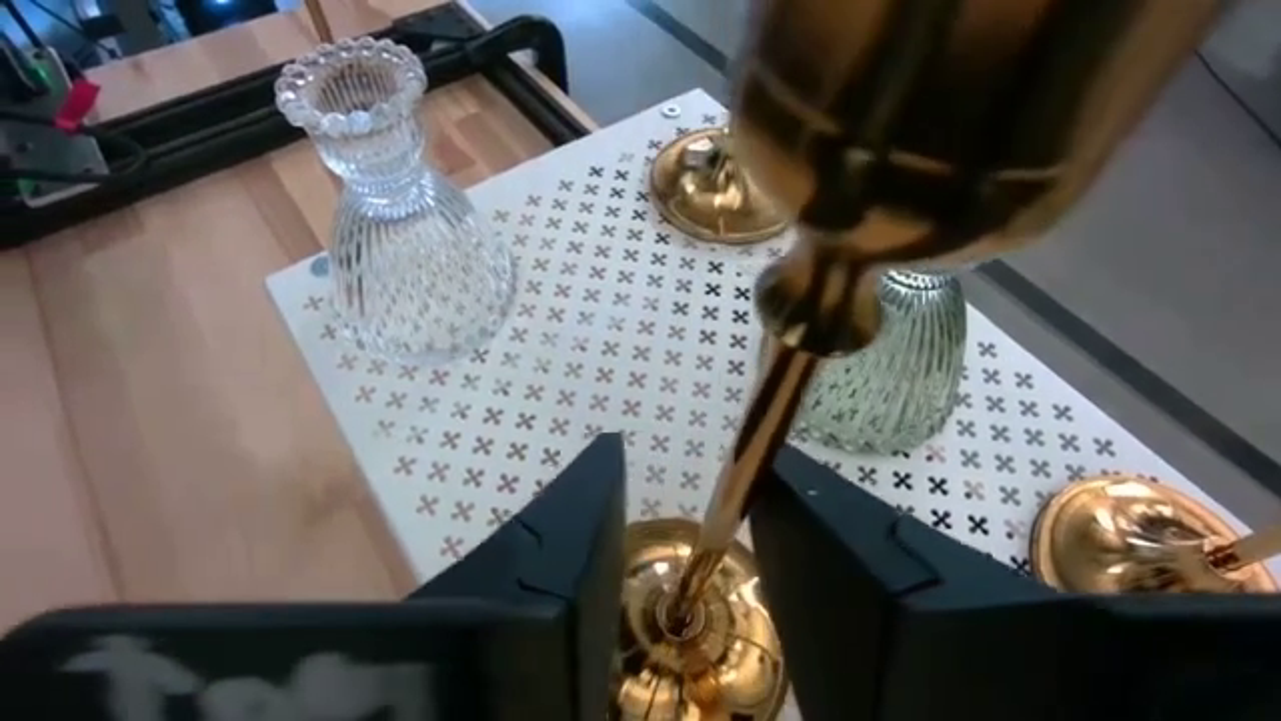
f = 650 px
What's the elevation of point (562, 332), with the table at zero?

It's 137 mm up.

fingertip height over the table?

The drop is 228 mm.

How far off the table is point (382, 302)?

Its height is 154 mm.

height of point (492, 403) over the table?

Its height is 137 mm.

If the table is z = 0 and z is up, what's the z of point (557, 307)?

It's 136 mm up.

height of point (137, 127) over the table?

Its height is 21 mm.

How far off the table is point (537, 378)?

Its height is 136 mm.

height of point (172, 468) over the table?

Its height is 0 mm.

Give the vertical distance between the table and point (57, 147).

It's 32 mm up.

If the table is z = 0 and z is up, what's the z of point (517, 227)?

It's 136 mm up.

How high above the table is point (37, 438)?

It's 0 mm up.

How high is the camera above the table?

The camera is at 329 mm.

